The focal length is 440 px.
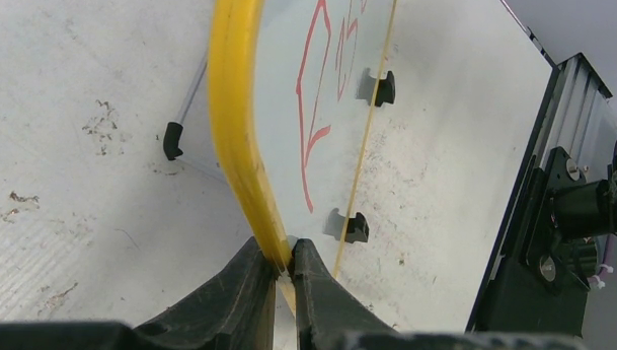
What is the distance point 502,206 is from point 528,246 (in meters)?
0.051

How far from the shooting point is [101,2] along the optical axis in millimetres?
304

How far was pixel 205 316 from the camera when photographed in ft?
0.257

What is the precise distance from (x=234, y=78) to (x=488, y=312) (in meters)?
0.444

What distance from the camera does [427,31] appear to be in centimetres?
50.4

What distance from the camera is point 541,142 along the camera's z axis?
1.880 ft

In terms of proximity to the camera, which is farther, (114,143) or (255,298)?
(114,143)

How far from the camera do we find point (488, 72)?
0.554 m

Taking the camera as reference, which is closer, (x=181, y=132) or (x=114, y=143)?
(x=114, y=143)

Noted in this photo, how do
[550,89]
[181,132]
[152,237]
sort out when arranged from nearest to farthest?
[152,237] < [181,132] < [550,89]

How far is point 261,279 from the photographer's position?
105 millimetres

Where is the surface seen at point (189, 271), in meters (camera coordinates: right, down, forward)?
(-0.079, 0.064, 0.287)

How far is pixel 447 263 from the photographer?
16.76 inches

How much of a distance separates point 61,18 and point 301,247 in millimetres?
256

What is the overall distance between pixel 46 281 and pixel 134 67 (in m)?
0.151

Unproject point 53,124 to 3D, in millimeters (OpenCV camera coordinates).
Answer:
(-157, -31, 266)

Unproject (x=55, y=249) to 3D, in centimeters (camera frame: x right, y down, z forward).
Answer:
(-14.7, 4.3, 24.8)

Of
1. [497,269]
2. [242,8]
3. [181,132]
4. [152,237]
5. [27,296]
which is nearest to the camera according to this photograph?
[242,8]

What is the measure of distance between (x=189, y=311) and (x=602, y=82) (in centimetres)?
80.8

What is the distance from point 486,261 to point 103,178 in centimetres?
37.7

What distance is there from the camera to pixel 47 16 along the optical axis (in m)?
0.281

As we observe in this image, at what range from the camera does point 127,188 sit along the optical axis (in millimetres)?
279

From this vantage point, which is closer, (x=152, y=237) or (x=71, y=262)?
(x=71, y=262)
